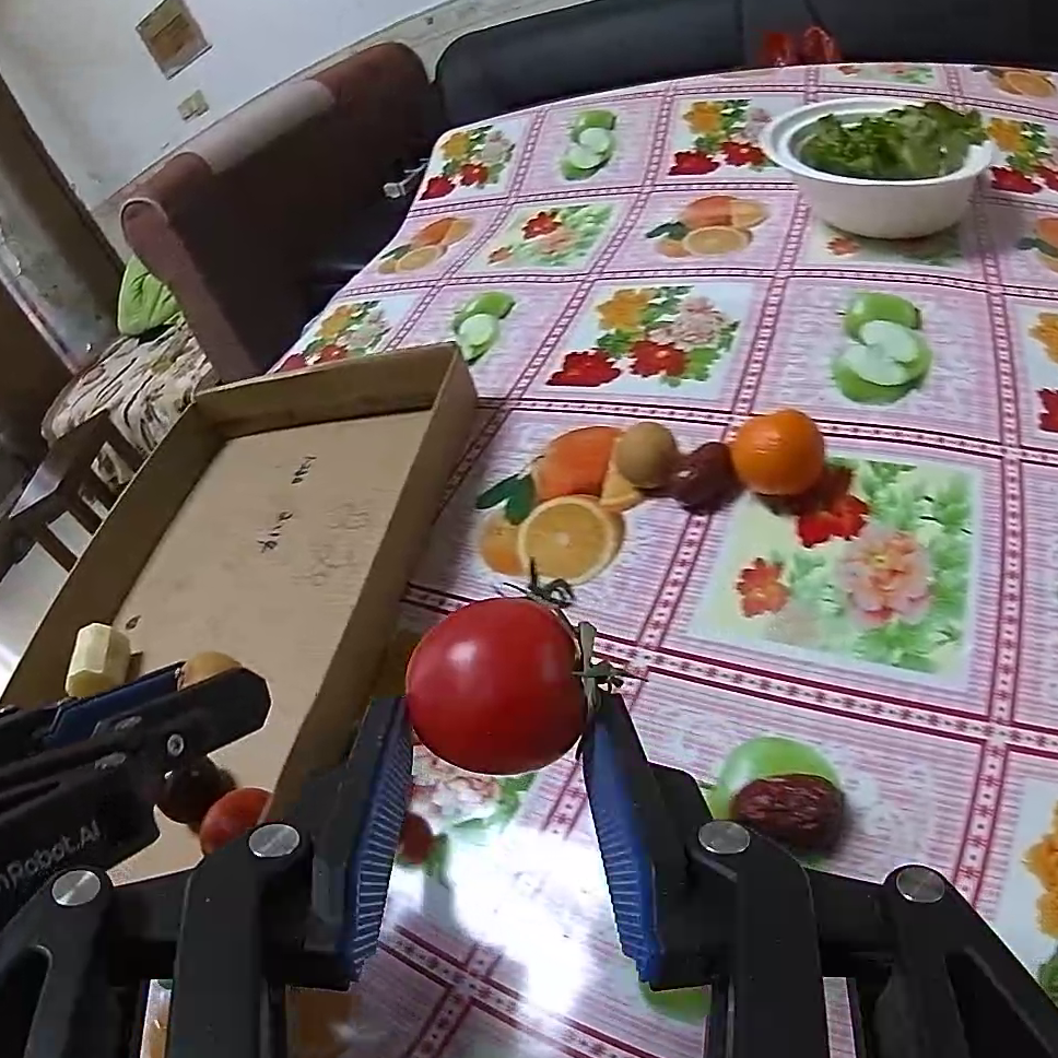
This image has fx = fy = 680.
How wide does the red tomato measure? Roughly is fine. Approximately 0.03 metres
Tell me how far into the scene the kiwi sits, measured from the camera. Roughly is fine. Approximately 0.26 metres
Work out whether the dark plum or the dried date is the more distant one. The dark plum
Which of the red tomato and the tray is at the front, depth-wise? The red tomato
